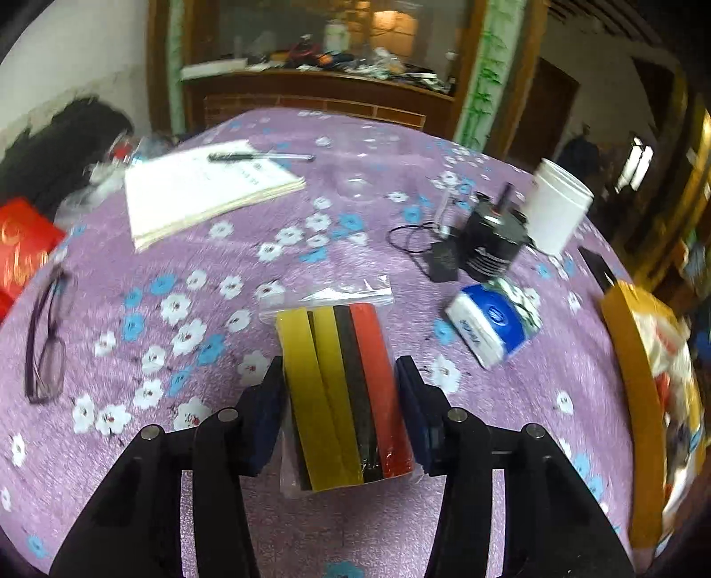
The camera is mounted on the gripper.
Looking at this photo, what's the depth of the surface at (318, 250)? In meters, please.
0.204 meters
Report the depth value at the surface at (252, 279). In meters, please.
0.191 meters
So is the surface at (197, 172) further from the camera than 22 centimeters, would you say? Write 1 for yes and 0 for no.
1
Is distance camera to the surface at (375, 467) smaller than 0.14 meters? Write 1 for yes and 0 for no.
1
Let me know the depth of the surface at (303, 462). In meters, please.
0.089 meters
